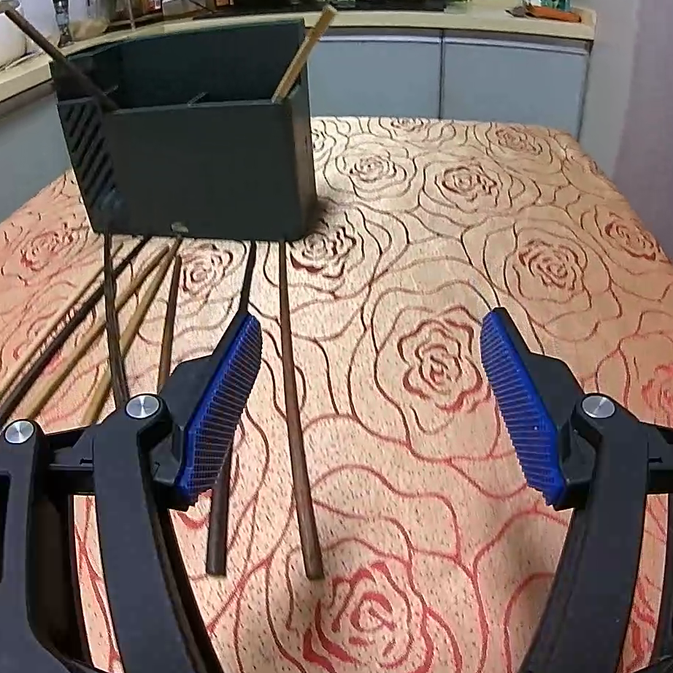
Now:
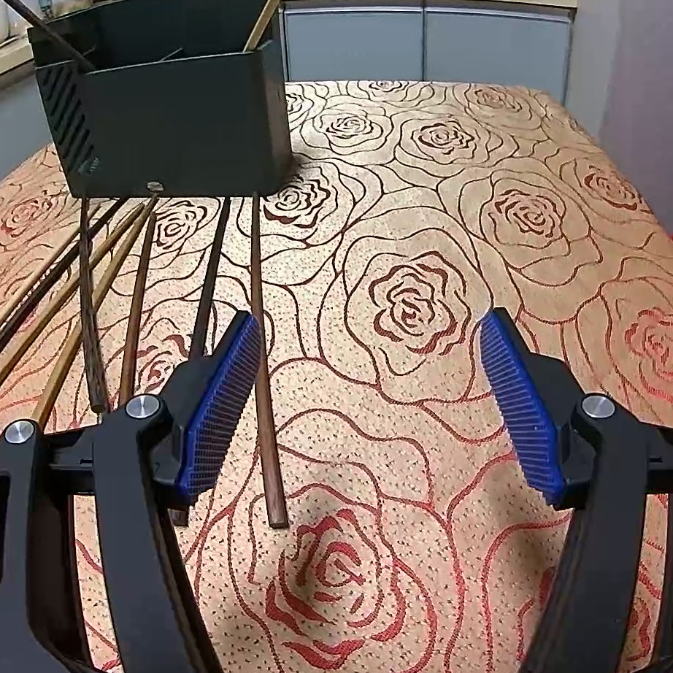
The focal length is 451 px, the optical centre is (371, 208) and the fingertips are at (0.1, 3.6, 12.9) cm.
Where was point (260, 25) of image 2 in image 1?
[290, 76]
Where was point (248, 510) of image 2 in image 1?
[285, 562]
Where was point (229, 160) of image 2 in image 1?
[255, 206]
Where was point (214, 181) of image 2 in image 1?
[240, 226]
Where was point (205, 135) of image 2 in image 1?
[232, 181]
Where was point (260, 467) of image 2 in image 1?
[296, 522]
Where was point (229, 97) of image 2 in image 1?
[256, 145]
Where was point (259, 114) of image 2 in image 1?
[287, 164]
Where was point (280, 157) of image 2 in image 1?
[306, 202]
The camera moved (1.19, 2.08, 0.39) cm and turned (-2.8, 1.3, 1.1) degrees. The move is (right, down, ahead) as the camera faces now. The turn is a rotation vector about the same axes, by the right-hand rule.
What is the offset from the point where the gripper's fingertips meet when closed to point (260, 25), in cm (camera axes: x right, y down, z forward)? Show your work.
Match in image 1: (290, 76)
Lens distortion: too large to triangulate
Estimated depth ≈ 27.2 cm
Right of the camera ≈ -7.3 cm
Down from the camera ≈ -12.0 cm
Offset = (right, down, depth) - fingertips = (-7.3, -12.0, 27.2) - (0.1, 3.6, 12.9) = (-7.4, -15.6, 14.3) cm
Between the fingers? no
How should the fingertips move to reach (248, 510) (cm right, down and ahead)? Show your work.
Match in image 1: (285, 562)
Lens distortion: too large to triangulate
Estimated depth ≈ 14.1 cm
Right of the camera ≈ -4.8 cm
Down from the camera ≈ 11.7 cm
Offset = (right, down, depth) - fingertips = (-4.8, 11.7, 14.1) - (0.1, 3.6, 12.9) = (-4.9, 8.1, 1.2) cm
Between the fingers? no
